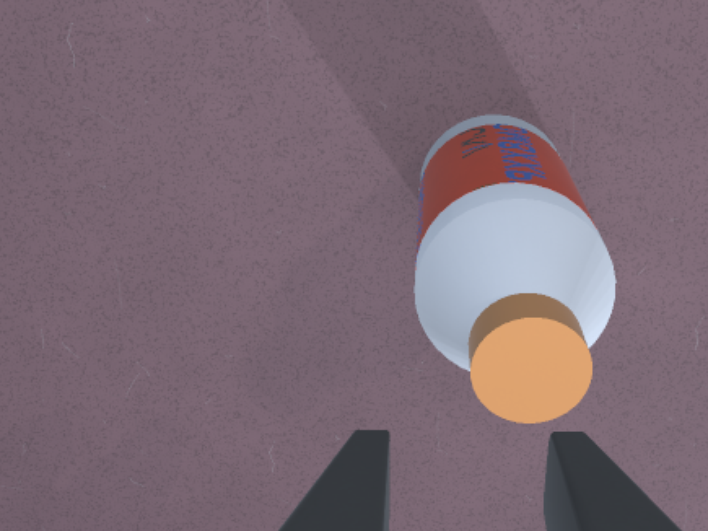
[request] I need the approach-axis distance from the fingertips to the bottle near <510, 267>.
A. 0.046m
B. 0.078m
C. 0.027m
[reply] B. 0.078m
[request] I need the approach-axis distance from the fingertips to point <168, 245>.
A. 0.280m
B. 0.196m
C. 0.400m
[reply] B. 0.196m
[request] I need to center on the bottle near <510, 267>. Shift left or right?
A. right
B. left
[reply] A. right
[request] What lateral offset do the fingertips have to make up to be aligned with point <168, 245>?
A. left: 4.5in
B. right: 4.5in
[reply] A. left: 4.5in
